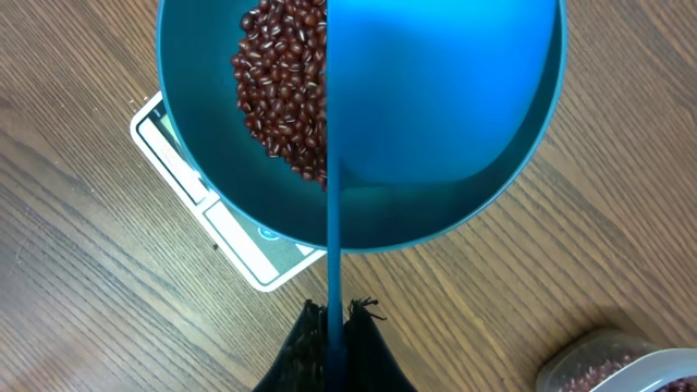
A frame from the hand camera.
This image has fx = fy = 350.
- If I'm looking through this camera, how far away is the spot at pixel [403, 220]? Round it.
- 17 cm
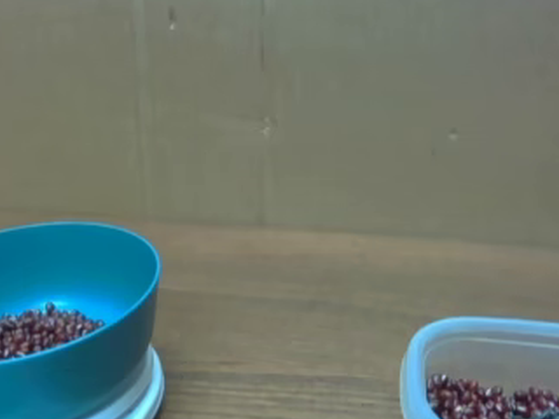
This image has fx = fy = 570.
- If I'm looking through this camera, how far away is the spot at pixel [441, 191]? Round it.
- 61 cm
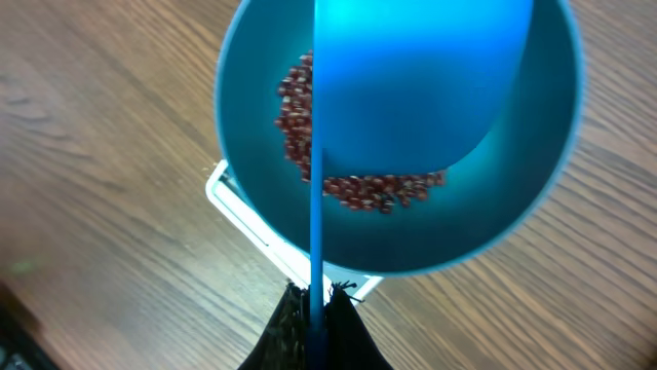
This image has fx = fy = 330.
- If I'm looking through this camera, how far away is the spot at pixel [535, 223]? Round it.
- 23 cm
